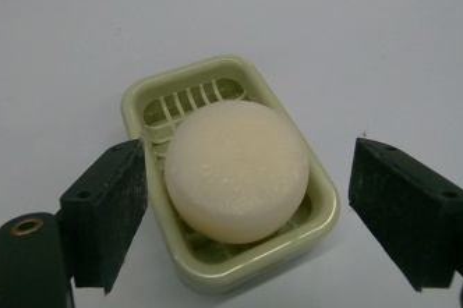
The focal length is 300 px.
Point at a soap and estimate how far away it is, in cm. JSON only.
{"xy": [236, 169], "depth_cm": 13.0}
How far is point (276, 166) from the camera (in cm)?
13.2
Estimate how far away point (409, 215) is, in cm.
7.4
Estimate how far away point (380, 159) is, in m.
0.085
